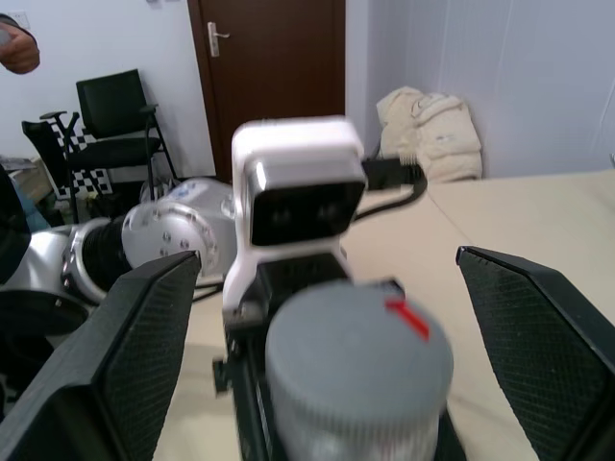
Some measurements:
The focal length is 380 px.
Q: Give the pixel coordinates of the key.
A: I don't see a key.
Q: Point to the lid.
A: [356, 366]
